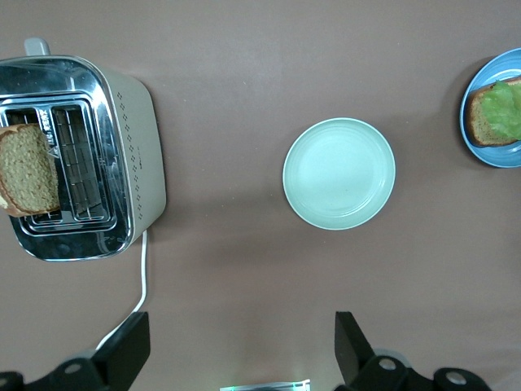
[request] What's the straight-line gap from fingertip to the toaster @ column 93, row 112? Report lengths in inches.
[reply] 12.6
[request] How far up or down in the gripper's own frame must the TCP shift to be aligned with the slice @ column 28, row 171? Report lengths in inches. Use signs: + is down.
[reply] -3.0
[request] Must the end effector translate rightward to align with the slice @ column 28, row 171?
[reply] no
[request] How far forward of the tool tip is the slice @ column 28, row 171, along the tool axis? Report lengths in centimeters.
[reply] 20.9
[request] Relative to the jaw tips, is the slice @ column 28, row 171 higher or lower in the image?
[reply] higher
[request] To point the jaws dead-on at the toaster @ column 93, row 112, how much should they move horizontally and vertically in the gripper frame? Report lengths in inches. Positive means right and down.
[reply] -7.4, -5.7
